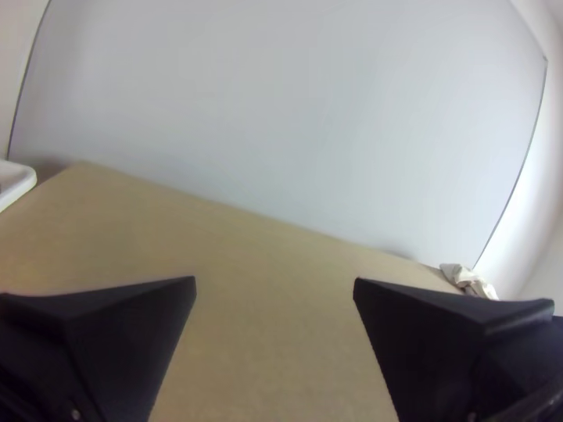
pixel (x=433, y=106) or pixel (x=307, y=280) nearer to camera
Pixel (x=307, y=280).

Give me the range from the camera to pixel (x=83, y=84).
~18.8 in.

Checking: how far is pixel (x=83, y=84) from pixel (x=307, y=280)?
~26.8 in.

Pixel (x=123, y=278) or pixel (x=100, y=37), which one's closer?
Pixel (x=123, y=278).

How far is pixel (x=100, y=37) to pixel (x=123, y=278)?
~23.5 in.

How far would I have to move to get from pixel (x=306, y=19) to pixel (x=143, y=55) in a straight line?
~15.6 in.

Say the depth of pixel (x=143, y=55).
~19.3 in.

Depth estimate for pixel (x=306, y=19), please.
~20.8 in.

